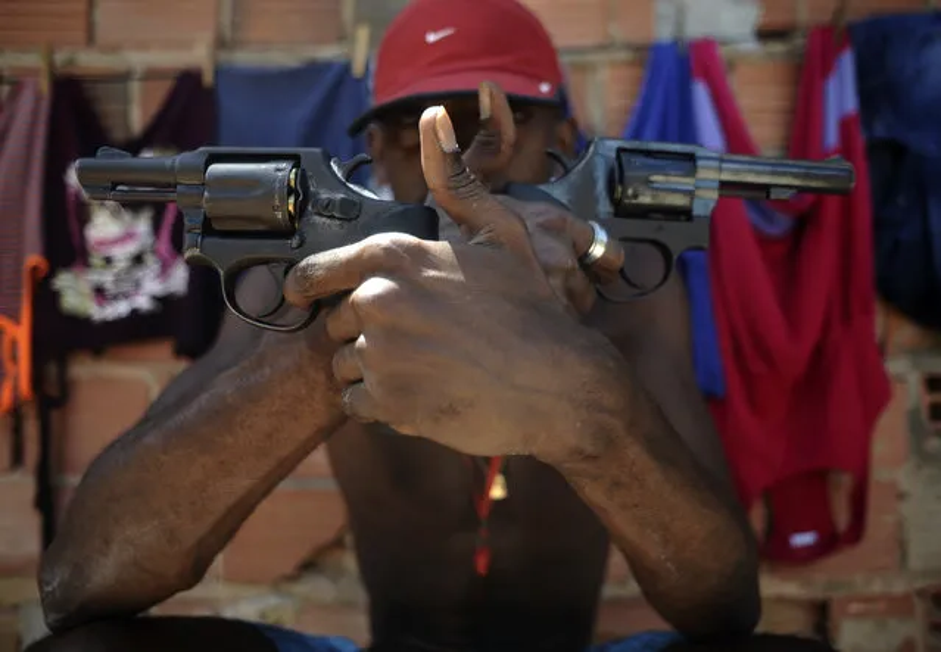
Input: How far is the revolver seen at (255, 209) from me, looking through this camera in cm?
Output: 73.5 cm
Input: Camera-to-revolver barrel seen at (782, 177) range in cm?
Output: 77.6 cm
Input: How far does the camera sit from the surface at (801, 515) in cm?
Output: 102.0 cm
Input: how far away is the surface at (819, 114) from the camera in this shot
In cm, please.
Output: 100.2 cm
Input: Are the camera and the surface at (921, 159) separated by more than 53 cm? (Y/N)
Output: Y
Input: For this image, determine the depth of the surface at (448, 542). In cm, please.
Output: 87.2 cm
